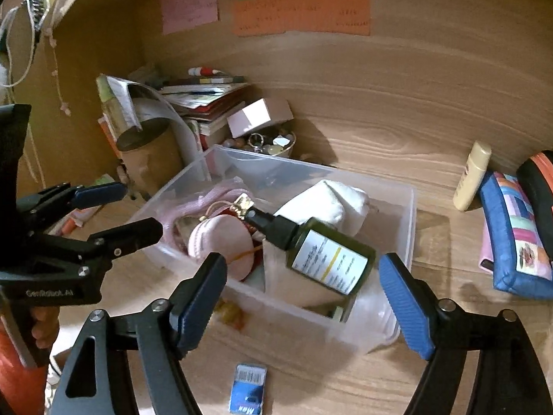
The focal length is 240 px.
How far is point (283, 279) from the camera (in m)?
0.169
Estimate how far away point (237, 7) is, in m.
0.275
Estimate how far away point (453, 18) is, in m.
0.187
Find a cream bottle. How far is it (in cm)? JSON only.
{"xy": [478, 159], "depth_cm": 24.1}
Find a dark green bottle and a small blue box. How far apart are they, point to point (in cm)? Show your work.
Dark green bottle: pixel (321, 253), depth ≈ 14.5 cm
Small blue box: pixel (248, 386), depth ≈ 14.7 cm
Offset in the image plane ≈ 13.5 cm
Depth offset = 14.7 - 14.5 = 0.2 cm
Total distance = √(offset in the image plane² + depth offset²) = √(13.5² + 0.2²) = 13.5 cm
